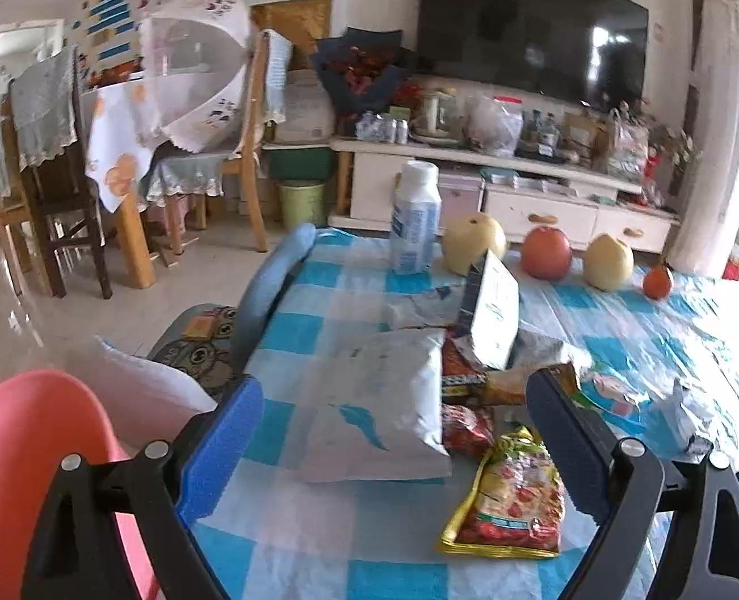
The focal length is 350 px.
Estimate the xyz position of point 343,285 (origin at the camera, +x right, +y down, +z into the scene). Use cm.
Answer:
(-3.0, -1.7, 40.5)

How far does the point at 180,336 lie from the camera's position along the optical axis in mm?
589

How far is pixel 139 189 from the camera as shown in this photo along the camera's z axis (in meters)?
1.10

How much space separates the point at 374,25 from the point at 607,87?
1185 millimetres

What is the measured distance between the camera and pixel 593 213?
1.32 metres

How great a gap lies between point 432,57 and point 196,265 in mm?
1368

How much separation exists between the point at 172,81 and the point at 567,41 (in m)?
1.71

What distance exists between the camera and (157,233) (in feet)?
4.83

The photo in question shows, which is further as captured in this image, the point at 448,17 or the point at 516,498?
the point at 448,17

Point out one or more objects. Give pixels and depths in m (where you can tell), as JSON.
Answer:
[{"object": "blue-checked tablecloth", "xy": [309, 330], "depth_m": 0.335}, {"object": "white carton", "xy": [493, 307], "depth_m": 0.298}, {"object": "white bottle", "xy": [416, 216], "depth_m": 0.387}, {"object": "white pouch", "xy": [377, 409], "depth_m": 0.212}, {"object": "pink bin", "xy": [8, 483]}, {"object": "cushioned seat", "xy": [195, 341], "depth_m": 0.578}]

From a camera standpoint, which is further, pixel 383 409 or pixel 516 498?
pixel 383 409

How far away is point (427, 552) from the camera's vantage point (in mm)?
164

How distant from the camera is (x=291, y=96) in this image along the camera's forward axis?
4.303 ft

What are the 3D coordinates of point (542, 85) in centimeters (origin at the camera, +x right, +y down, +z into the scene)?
(80.3, -100.2, 125.9)

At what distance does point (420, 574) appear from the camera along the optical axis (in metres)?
0.15

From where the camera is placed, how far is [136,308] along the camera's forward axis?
1068 millimetres

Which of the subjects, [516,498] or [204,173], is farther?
[204,173]

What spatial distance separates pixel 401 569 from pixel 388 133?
53.13 inches
